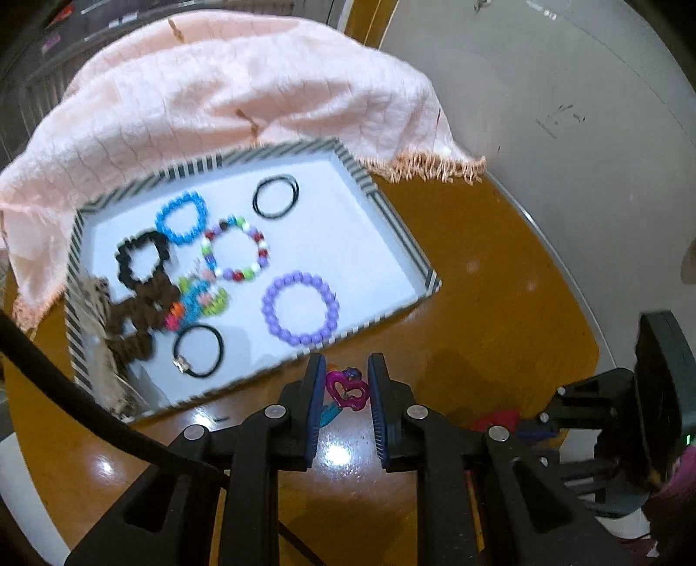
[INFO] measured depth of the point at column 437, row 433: 0.067 m
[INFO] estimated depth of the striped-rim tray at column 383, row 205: 0.273 m
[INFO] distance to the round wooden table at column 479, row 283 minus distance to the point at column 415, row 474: 0.117 m
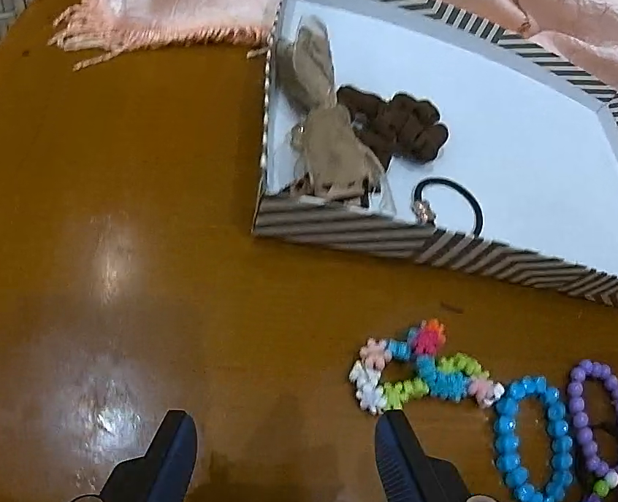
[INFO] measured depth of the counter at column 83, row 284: 0.181 m
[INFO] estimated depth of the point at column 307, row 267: 0.212 m
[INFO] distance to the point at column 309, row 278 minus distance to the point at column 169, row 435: 0.112 m
